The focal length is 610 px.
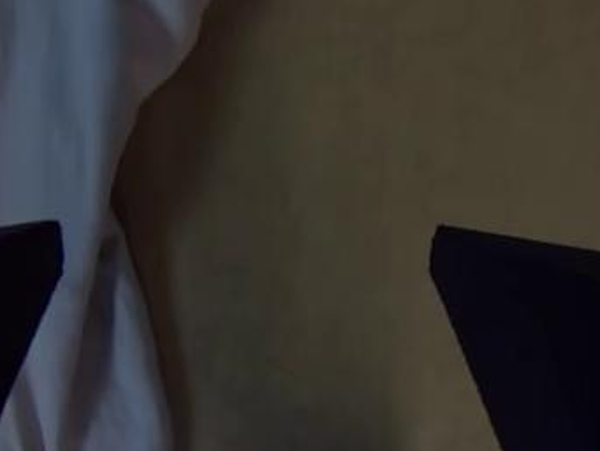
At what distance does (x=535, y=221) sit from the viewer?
0.256 meters

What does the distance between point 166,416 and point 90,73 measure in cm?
15.4

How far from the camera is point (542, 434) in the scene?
8.1cm

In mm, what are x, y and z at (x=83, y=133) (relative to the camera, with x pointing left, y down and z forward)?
(84, -34, 224)

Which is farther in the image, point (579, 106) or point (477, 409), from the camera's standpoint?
point (477, 409)

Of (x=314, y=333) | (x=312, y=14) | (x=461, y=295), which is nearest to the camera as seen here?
(x=461, y=295)

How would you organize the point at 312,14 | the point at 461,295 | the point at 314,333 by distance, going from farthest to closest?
the point at 314,333 > the point at 312,14 > the point at 461,295

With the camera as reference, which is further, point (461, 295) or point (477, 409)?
point (477, 409)

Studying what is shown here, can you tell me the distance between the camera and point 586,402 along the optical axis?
71 mm

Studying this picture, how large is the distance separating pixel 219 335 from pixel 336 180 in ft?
0.275

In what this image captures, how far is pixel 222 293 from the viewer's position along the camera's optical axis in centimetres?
25.8

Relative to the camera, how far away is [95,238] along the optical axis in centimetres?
23.0

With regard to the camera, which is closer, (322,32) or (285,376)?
(322,32)

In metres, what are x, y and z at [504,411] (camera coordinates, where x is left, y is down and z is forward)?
(-0.032, 0.031, 0.091)

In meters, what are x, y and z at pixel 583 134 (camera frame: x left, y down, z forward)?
(-0.129, -0.035, 0.251)

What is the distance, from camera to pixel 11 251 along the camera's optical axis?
88mm

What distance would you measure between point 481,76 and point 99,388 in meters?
0.217

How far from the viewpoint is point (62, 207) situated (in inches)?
9.25

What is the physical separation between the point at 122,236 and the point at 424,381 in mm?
147

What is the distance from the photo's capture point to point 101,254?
0.246 meters

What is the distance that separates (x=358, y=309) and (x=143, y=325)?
0.092m

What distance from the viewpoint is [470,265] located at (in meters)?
0.098

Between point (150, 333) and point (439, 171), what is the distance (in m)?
0.141
